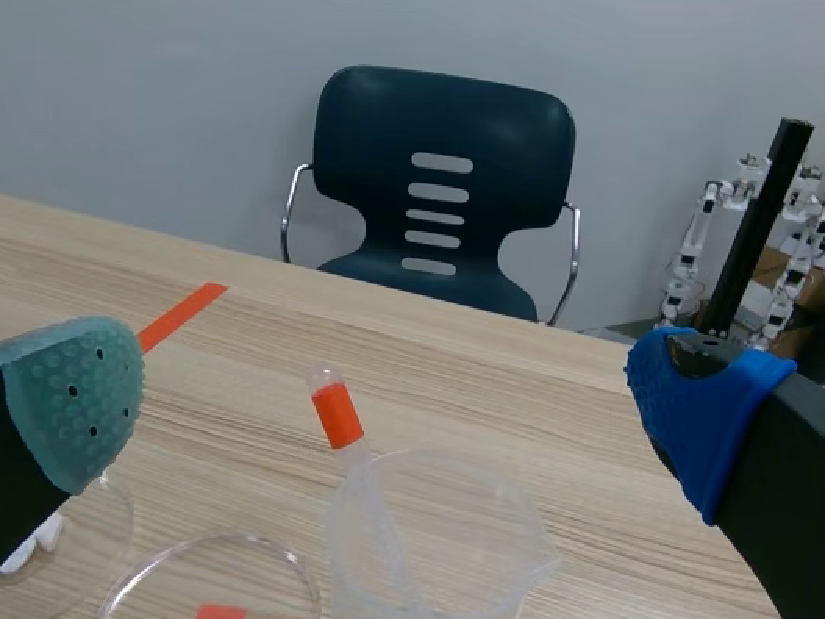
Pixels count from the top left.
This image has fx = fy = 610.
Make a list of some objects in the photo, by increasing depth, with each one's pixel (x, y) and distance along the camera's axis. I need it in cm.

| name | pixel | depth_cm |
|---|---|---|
| white cotton ball | [47, 535] | 28.1 |
| red tape strip | [202, 297] | 48.7 |
| dark blue chair | [438, 169] | 108.9 |

